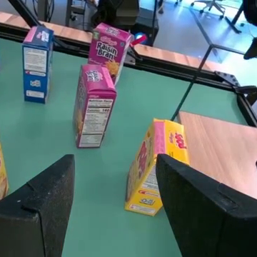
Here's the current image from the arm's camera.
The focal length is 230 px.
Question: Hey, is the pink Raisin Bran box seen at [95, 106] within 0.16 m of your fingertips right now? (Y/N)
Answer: N

